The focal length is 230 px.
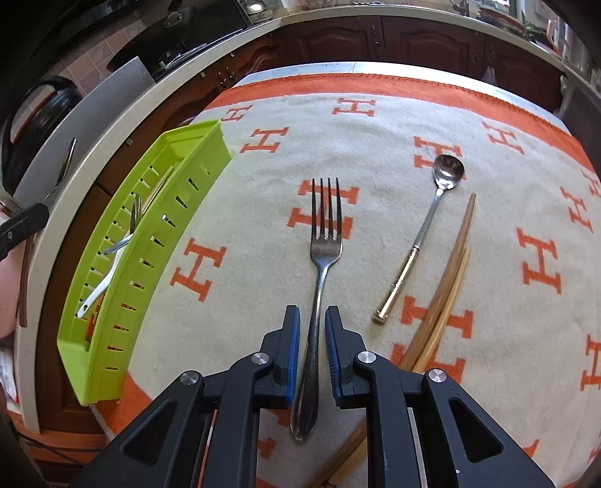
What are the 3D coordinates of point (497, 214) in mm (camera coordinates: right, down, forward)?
(140, -32, 129)

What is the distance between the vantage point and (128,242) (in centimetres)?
14.1

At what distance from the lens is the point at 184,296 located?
15.9 cm

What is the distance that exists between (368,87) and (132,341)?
1.268 feet

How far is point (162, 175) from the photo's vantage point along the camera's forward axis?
0.782ft

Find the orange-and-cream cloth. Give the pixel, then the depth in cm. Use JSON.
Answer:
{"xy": [376, 150], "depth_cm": 17.8}

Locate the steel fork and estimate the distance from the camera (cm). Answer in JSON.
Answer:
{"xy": [326, 240], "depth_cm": 15.0}

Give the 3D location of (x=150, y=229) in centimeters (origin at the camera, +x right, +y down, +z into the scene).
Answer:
(-13.0, -2.3, 15.2)

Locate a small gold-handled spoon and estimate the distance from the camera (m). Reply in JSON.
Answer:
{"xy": [449, 170], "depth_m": 0.145}

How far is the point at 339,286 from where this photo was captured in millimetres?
137

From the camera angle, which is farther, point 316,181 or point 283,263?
point 316,181

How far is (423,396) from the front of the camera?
6.3 cm

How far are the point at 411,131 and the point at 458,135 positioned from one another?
0.168 feet

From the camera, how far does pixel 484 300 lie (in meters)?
0.110

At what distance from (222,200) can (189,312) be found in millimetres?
102

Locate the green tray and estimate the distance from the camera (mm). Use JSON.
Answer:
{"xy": [150, 240], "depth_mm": 155}

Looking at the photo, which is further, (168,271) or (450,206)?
(168,271)

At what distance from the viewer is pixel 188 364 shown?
13.5cm

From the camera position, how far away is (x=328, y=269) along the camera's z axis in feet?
0.467

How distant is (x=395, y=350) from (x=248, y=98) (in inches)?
14.93

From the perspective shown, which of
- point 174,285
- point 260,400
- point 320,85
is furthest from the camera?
point 320,85
